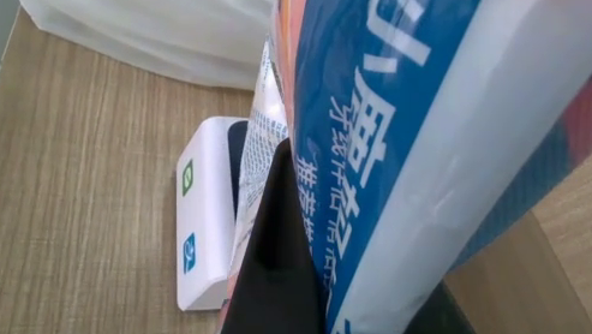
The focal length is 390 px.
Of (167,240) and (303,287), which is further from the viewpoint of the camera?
(167,240)

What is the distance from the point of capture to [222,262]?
0.171 m

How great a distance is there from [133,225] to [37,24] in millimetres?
155

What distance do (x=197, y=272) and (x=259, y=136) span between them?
0.283 ft

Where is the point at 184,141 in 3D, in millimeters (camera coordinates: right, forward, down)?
(-72, 252, -17)

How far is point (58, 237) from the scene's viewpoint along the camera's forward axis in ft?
0.601

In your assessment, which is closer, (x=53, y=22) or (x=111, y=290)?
(x=111, y=290)

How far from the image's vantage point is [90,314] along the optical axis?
0.171 meters

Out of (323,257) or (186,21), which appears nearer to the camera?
(323,257)

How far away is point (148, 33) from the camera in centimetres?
26.0

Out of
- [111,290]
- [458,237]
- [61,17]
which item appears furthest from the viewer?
[61,17]

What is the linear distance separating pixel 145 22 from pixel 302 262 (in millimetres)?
234

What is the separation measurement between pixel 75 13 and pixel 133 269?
169 millimetres

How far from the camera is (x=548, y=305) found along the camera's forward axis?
0.336 m

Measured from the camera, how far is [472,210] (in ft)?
0.170

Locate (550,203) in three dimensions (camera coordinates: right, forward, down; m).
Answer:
(0.258, 0.403, 0.037)

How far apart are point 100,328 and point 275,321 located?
14.0cm

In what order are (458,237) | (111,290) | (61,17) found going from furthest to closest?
(61,17) > (111,290) > (458,237)

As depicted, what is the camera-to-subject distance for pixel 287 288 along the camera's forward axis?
2.82 inches

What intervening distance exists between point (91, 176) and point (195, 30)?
118 mm

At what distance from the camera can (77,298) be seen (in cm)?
17.2

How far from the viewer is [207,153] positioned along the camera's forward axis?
0.204 metres

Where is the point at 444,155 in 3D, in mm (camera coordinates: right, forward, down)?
(18, 48, -1)
